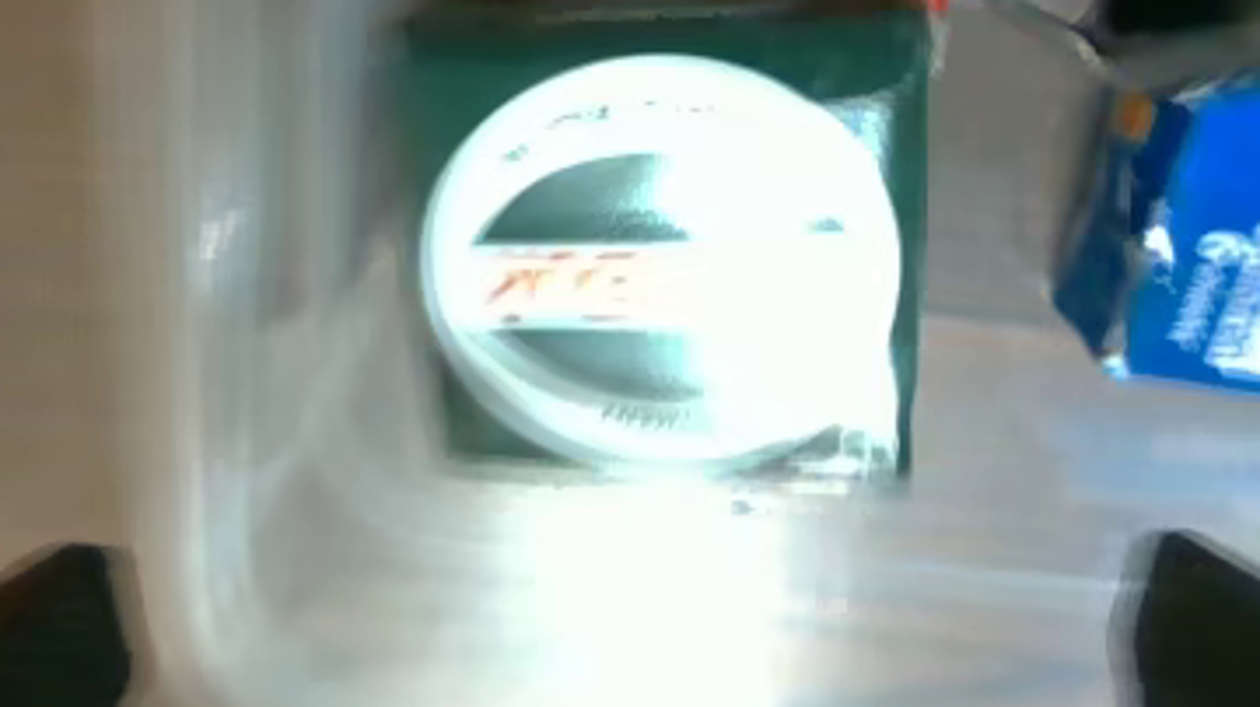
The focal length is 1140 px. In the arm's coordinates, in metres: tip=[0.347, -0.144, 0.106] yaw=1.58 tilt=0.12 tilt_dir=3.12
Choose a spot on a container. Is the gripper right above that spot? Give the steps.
Container: pixel (558, 649)
Where the gripper would land: (590, 332)
Offset right in the picture ≈ -0.007 m
Offset up in the picture ≈ -0.110 m
Picture right, in the arm's axes = (cos(yaw), sin(yaw)) = (cos(1.58), sin(1.58)) = (-0.009, 1.000)
Picture up, in the arm's axes = (-sin(yaw), cos(yaw)) = (-1.000, -0.009)
Move = offset right · picture right + offset up · picture up = -0.007 · (-0.009, 1.000) + (-0.110) · (-1.000, -0.009) = (0.110, -0.006) m
New position = tip + move = (0.347, -0.144) + (0.110, -0.006) = (0.457, -0.150) m
Distance to move = √(0.110² + (-0.006)²) = 0.110 m
Lined up (within 0.02 m)? 0.110 ≥ 0.02, so no
